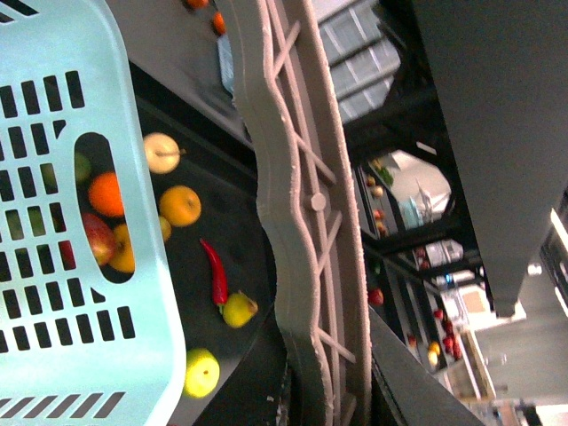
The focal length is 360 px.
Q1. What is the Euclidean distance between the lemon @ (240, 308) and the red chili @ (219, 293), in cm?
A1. ~5.5 cm

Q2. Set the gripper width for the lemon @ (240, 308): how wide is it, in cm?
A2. ~6.2 cm

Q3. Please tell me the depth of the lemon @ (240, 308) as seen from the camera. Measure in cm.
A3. ~76.7 cm

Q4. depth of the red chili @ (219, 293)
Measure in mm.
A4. ~762 mm

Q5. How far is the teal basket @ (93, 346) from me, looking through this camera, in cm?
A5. ~25.6 cm

